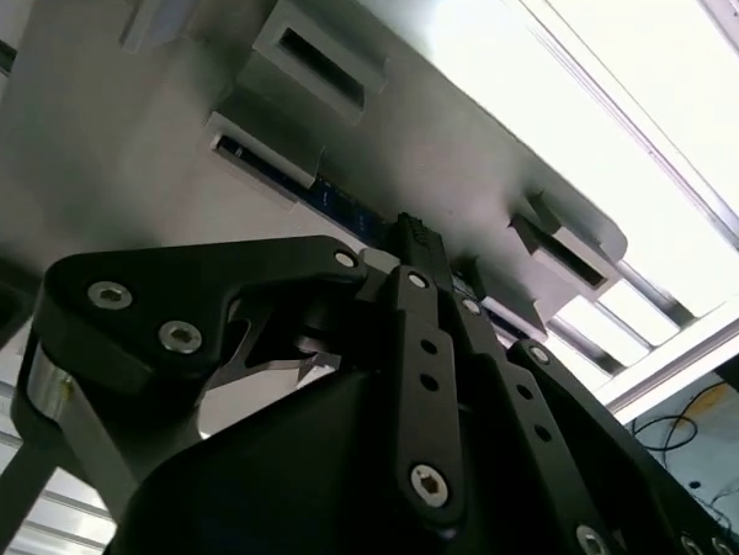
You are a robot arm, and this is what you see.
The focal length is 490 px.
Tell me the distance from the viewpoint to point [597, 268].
6.8 inches
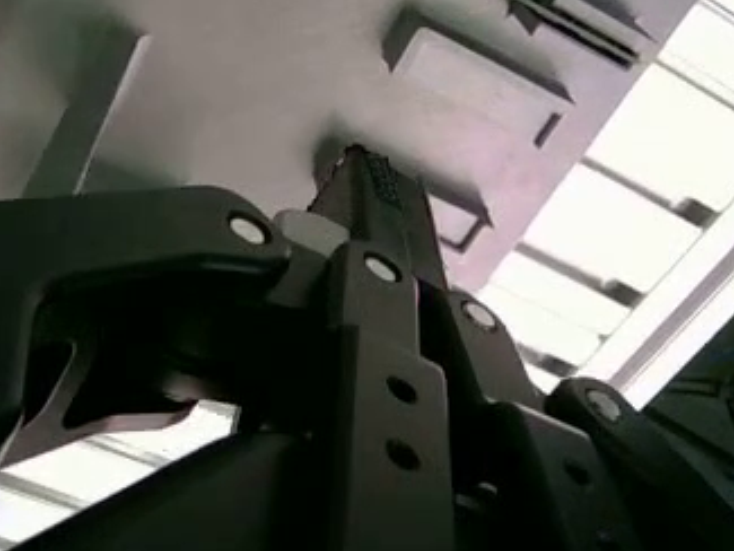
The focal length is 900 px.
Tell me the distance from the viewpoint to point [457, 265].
12.5 inches
